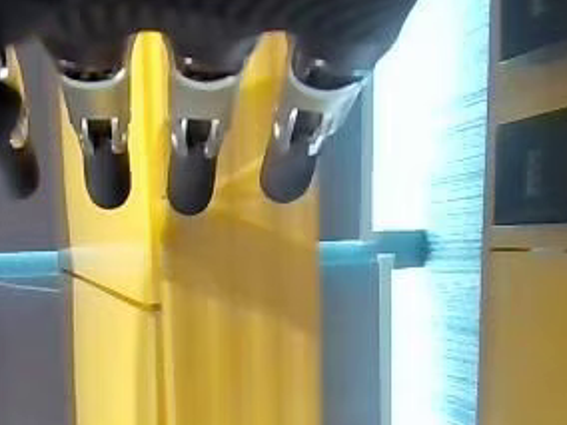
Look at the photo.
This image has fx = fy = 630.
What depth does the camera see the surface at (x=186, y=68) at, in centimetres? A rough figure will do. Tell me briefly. The estimated depth of the surface at (x=186, y=68) from the camera is 14 centimetres.
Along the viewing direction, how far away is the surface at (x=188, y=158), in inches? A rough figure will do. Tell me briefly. In this image, the depth of the surface at (x=188, y=158) is roughly 7 inches.
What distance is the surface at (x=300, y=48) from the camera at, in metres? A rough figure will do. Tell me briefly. From the viewpoint of this photo, the surface at (x=300, y=48) is 0.11 metres away.
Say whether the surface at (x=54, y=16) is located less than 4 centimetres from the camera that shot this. No
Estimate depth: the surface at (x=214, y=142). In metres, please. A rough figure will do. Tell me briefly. From the lens, the surface at (x=214, y=142) is about 0.17 metres away.
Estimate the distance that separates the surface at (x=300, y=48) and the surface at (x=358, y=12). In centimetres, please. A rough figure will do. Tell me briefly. The surface at (x=300, y=48) and the surface at (x=358, y=12) sit about 1 centimetre from each other.
